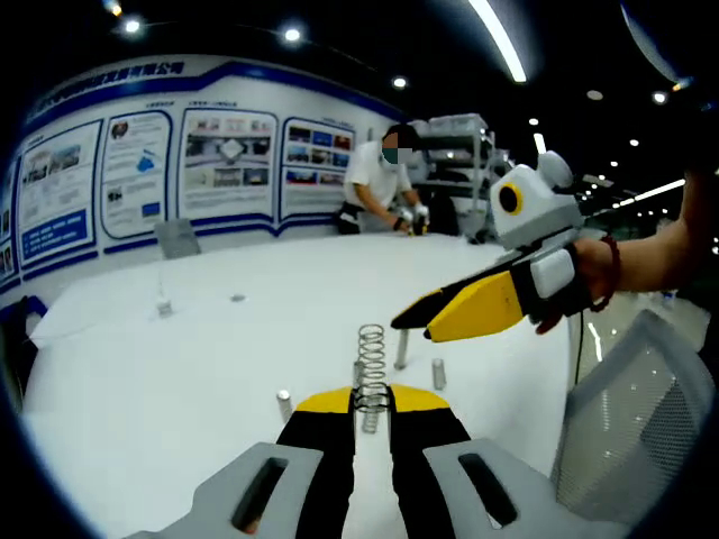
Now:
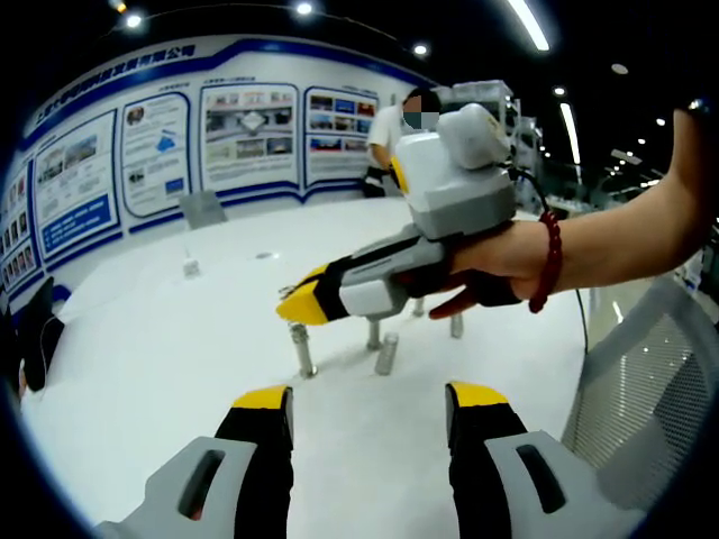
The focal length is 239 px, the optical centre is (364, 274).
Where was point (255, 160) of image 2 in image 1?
[231, 189]
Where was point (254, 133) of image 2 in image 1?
[232, 161]
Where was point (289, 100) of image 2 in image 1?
[268, 130]
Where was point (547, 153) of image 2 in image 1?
hidden
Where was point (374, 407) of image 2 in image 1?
[366, 463]
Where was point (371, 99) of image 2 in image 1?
[348, 132]
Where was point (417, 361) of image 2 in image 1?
hidden
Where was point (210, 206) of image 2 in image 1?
[185, 234]
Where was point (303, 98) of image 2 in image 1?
[282, 128]
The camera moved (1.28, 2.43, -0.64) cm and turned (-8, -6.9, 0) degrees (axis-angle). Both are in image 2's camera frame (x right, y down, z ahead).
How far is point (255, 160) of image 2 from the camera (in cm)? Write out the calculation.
In image 1: (231, 189)
Lens distortion: too large to triangulate
Depth by eye ≈ 184.7 cm
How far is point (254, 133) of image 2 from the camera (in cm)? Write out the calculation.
In image 1: (232, 161)
Lens distortion: too large to triangulate
Depth by eye ≈ 172.2 cm
